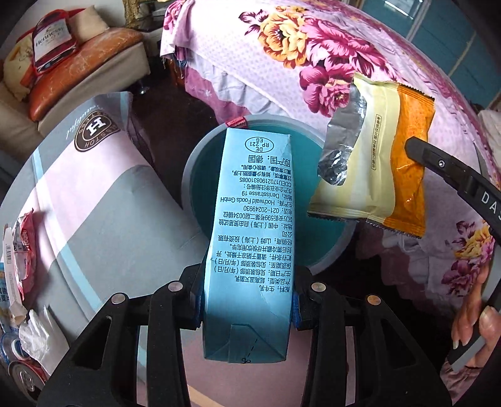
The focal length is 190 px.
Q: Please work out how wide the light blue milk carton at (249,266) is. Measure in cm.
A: It's about 3.8 centimeters across.
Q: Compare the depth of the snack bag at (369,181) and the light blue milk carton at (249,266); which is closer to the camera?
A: The light blue milk carton is closest.
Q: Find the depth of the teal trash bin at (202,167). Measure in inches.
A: Estimated at 9.9 inches.
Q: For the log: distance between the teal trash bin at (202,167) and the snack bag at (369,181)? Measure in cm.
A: ~20.3 centimeters
